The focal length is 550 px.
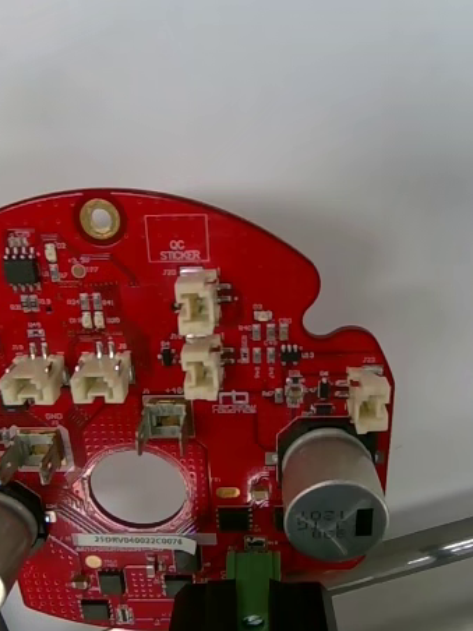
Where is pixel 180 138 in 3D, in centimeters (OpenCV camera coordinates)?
(-1.1, -3.6, 11.5)

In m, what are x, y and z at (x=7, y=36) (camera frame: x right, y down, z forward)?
(-0.043, -0.052, 0.105)

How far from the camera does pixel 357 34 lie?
0.366 ft

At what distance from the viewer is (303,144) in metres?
0.118

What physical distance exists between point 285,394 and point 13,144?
0.073 meters

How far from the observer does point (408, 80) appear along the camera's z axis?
0.115 metres

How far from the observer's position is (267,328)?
0.315 ft

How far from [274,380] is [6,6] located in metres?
0.084

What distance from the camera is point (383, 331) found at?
0.442 ft

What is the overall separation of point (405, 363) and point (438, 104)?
61 millimetres

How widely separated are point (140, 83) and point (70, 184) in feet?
0.082

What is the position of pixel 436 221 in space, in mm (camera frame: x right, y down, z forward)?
(46, -22, 126)

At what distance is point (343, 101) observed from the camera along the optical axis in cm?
11.5

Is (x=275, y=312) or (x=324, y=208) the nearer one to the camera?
(x=275, y=312)

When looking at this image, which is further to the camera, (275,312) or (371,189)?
(371,189)

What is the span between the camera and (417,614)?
0.464 feet

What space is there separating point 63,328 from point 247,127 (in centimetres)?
5.6

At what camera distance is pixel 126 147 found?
0.114 metres

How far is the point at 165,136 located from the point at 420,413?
0.095 m

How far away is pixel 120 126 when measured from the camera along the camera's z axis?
113 mm
